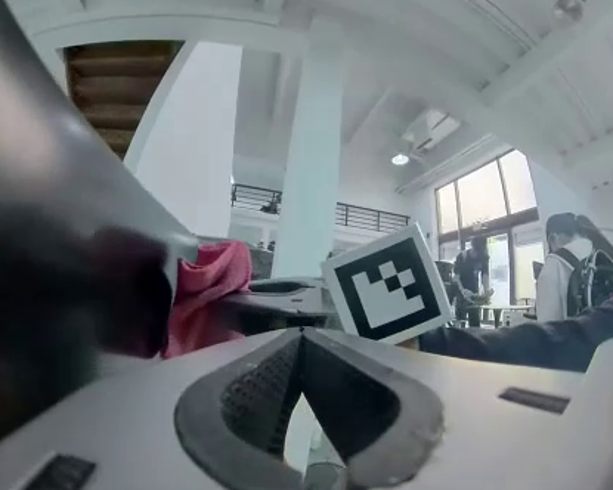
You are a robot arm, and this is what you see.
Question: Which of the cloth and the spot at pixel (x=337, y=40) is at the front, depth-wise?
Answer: Going with the cloth.

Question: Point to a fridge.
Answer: This photo doesn't show any fridge.

